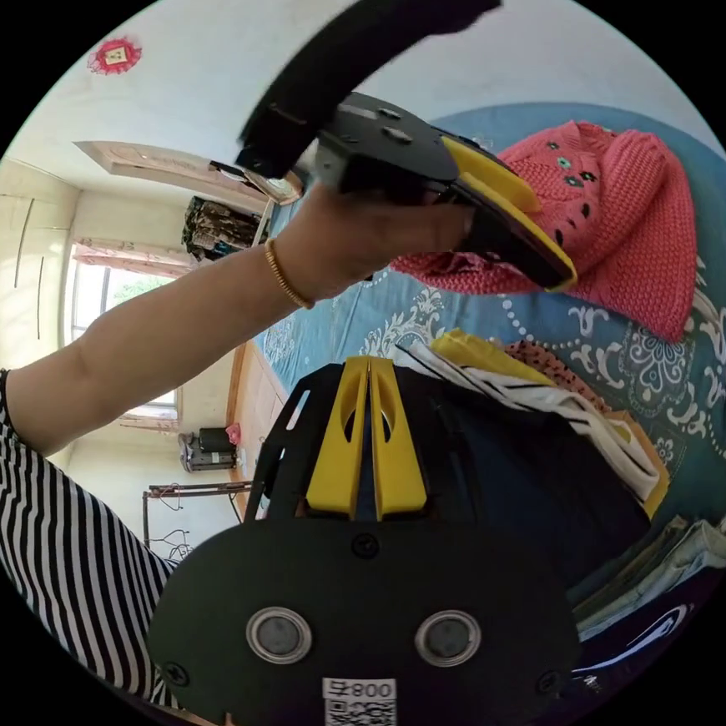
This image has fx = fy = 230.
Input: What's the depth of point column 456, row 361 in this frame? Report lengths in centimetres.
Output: 25.6 cm.
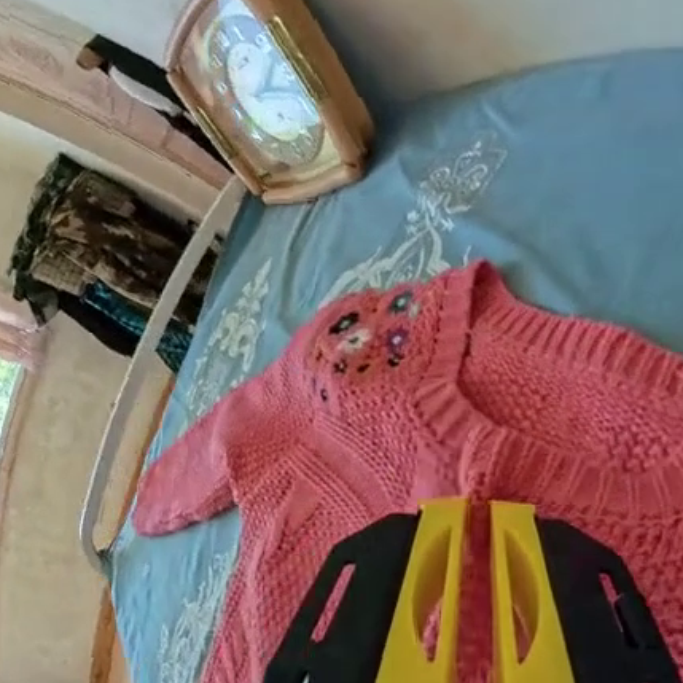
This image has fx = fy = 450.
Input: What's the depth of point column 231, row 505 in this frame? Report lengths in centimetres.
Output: 49.0 cm.
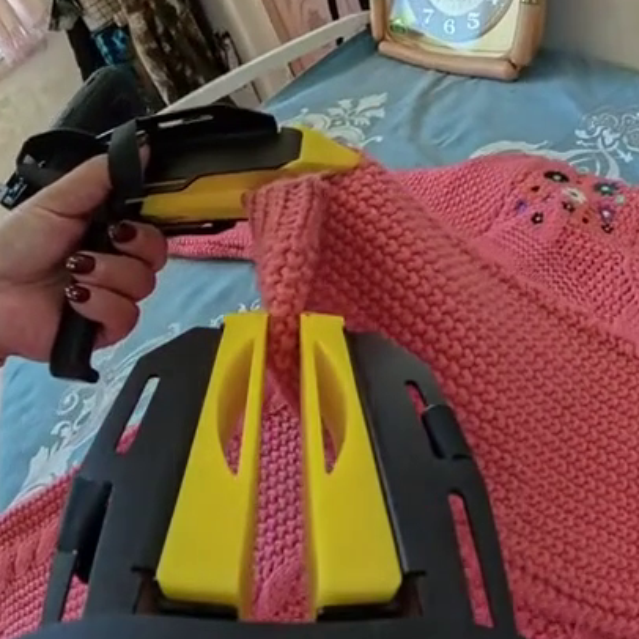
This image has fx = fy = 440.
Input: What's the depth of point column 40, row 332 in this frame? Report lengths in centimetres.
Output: 18.6 cm.
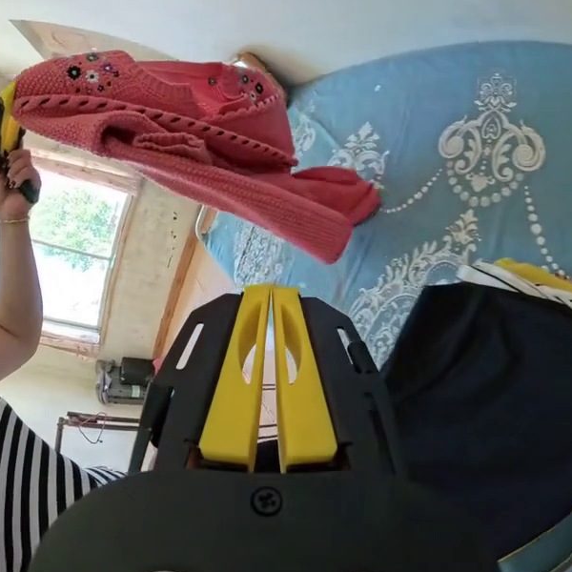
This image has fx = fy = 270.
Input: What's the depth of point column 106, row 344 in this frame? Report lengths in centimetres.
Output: 369.0 cm.
